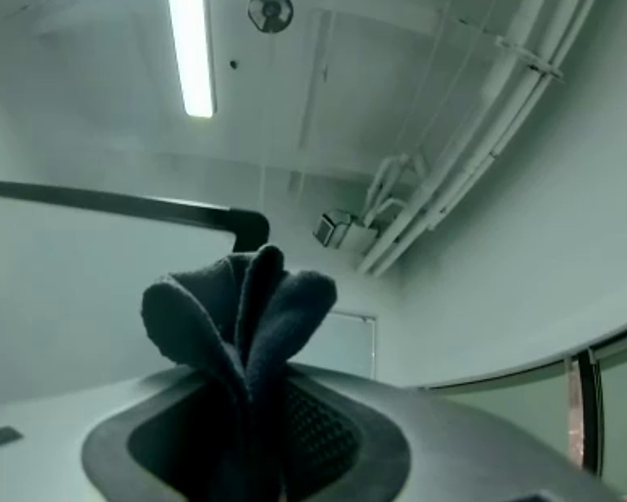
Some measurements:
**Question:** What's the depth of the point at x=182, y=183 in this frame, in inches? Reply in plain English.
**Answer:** The estimated depth of the point at x=182, y=183 from the camera is 92.7 inches.

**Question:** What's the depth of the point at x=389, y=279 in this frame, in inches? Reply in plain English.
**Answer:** The estimated depth of the point at x=389, y=279 from the camera is 98.6 inches.

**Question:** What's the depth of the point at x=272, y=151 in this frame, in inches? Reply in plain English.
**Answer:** The estimated depth of the point at x=272, y=151 from the camera is 93.1 inches.

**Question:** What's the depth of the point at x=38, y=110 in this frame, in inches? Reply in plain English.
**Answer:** The estimated depth of the point at x=38, y=110 from the camera is 46.0 inches.

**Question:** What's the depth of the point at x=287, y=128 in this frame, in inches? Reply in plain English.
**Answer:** The estimated depth of the point at x=287, y=128 from the camera is 84.6 inches.

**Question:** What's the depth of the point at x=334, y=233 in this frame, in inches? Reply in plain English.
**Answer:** The estimated depth of the point at x=334, y=233 from the camera is 96.3 inches.

